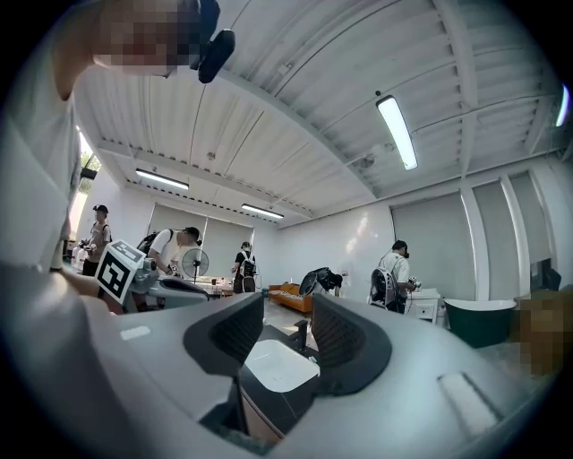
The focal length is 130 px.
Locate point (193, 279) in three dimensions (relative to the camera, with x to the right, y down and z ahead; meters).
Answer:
(-2.697, 1.488, 3.281)

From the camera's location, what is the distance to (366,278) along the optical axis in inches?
98.54

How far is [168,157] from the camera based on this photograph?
181.7 cm

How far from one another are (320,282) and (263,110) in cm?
252.2

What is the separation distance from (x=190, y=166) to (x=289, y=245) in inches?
143.90

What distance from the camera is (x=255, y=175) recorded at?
2.417 m

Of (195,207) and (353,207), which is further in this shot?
(195,207)

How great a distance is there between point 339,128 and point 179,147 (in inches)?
93.77

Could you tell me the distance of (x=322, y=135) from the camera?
1466 millimetres

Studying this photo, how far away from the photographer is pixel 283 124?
4.509ft

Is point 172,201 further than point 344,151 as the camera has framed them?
Yes

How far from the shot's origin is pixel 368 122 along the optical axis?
1.185 meters

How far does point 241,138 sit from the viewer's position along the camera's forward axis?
1.597 meters

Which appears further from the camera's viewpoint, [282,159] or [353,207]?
[353,207]

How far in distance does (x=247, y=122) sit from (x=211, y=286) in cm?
419.4

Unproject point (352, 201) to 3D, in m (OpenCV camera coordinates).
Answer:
(1.497, -0.607, 2.949)

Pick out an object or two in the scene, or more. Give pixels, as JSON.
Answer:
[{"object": "basin", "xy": [279, 363]}]

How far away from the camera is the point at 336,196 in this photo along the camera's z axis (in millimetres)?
2963
